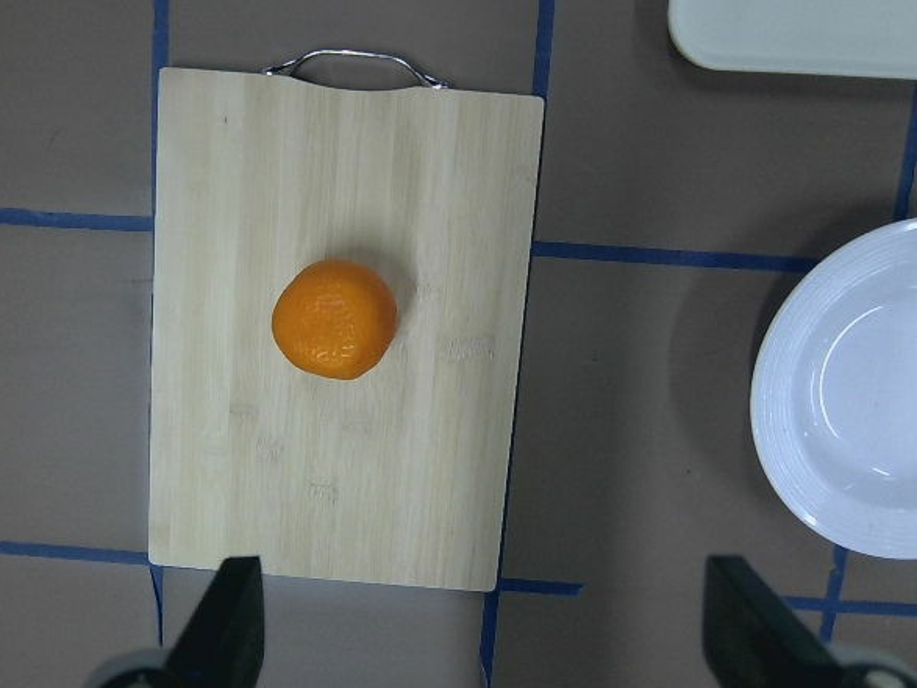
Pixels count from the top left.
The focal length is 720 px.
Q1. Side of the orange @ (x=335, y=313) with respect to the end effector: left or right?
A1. left

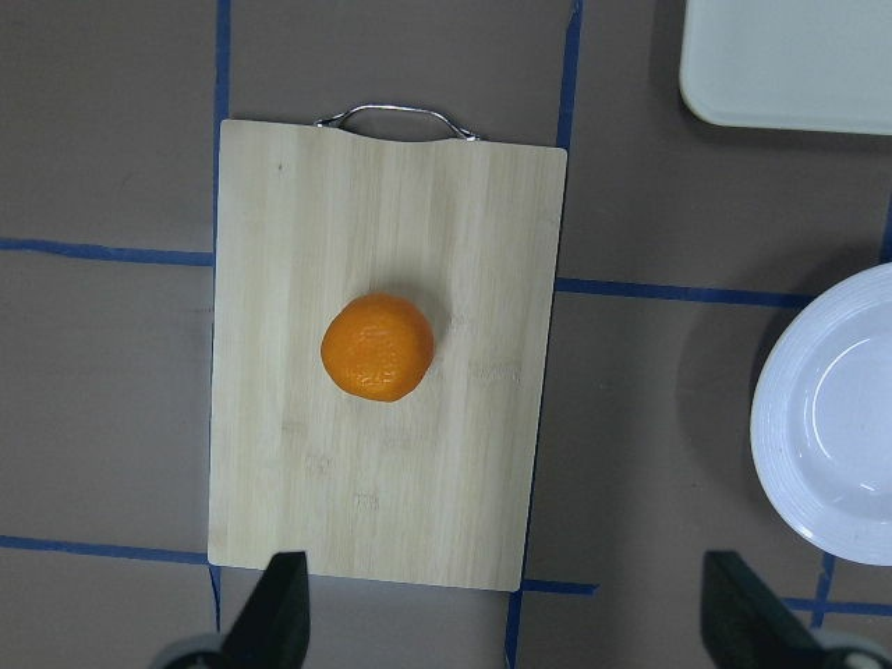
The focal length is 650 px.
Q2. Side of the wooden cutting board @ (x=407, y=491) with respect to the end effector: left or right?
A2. left

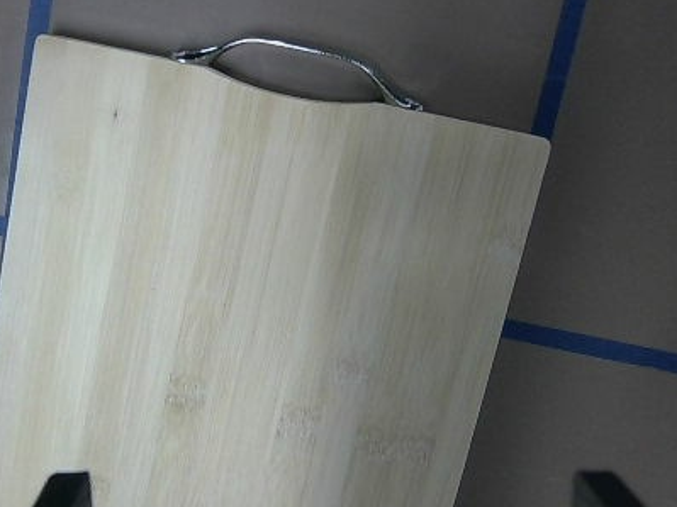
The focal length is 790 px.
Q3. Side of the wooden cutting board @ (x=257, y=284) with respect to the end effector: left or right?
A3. left

